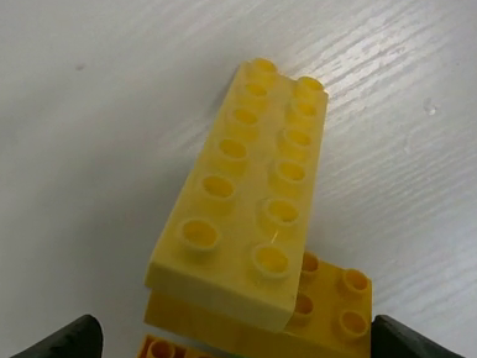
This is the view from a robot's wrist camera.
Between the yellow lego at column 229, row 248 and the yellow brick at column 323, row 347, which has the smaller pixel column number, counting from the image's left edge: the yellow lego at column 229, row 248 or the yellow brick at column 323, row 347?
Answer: The yellow lego
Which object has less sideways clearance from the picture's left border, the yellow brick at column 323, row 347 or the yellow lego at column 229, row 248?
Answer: The yellow lego
